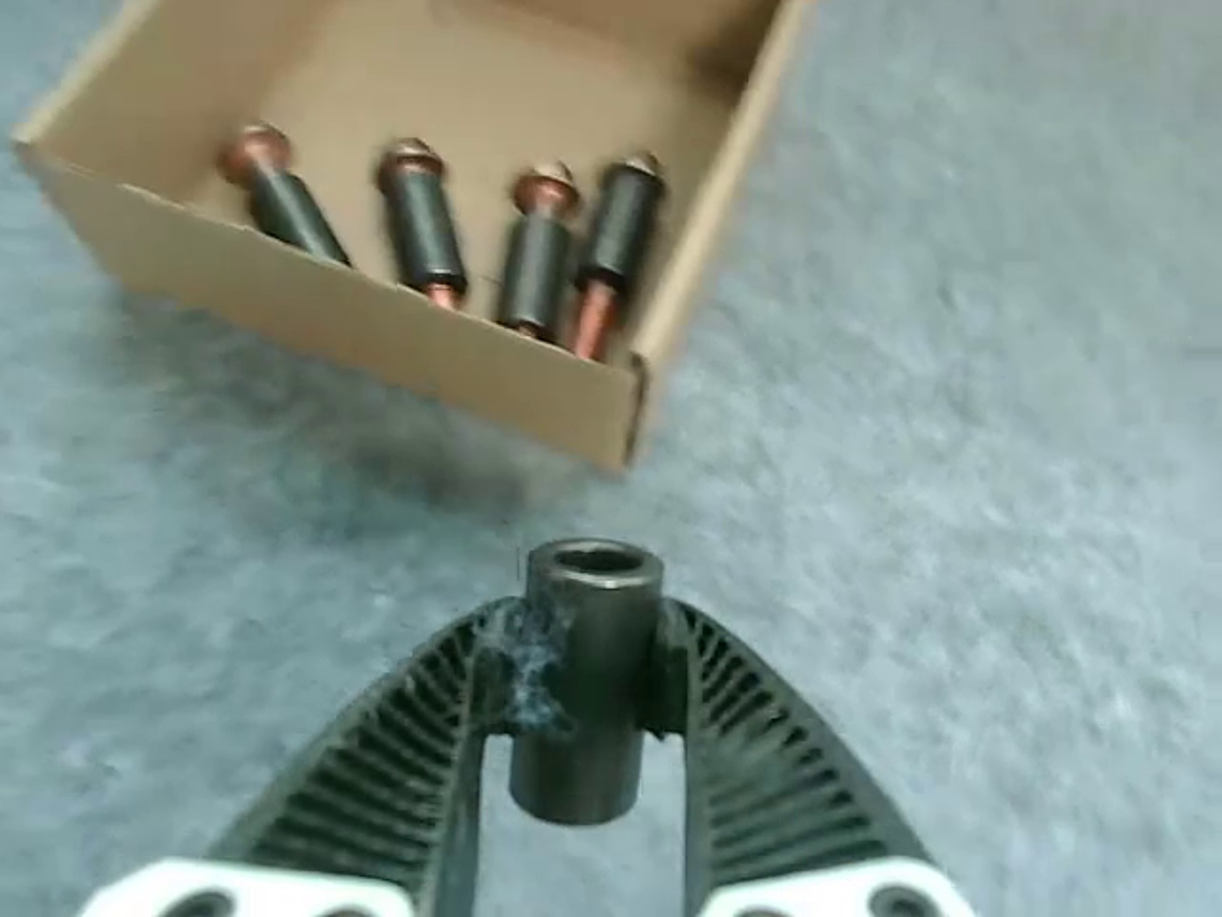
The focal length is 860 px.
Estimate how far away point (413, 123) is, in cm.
26.7
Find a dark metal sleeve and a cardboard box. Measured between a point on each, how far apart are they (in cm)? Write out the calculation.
Dark metal sleeve: pixel (417, 209), depth ≈ 23.2 cm
Cardboard box: pixel (510, 85), depth ≈ 27.8 cm
Gap in the image plane ≈ 5.6 cm
Depth gap = 27.8 - 23.2 = 4.6 cm
Straight-line distance = √(gap in the image plane² + depth gap²) = √(5.6² + 4.6²) = 7.2 cm
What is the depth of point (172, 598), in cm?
20.0
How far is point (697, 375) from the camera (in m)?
0.240
